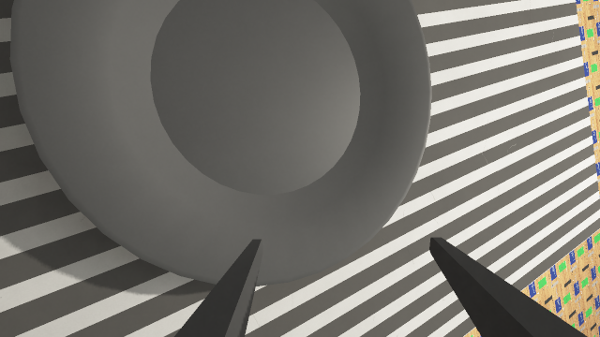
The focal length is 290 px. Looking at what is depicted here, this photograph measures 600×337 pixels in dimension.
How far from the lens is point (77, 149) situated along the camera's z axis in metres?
0.138

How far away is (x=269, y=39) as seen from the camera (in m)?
0.190

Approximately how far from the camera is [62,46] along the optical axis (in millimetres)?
135

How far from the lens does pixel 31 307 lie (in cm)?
14.7

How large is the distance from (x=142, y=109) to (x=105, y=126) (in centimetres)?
2.1

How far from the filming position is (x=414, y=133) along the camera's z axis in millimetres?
222

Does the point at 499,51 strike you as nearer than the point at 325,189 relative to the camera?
No

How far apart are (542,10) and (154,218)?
42.8 cm

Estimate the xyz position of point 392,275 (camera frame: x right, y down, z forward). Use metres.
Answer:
(0.077, 0.089, 0.243)

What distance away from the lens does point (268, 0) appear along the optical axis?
0.189m

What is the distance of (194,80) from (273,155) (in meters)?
0.065

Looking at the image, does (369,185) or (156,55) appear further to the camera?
(369,185)

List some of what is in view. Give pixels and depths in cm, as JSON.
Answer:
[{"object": "plate", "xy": [227, 123], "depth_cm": 18.0}]

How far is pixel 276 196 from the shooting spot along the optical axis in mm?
194

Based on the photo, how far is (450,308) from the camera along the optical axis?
273mm

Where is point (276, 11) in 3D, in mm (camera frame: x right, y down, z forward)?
(-16, -103, 191)

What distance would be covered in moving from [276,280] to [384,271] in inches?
4.20
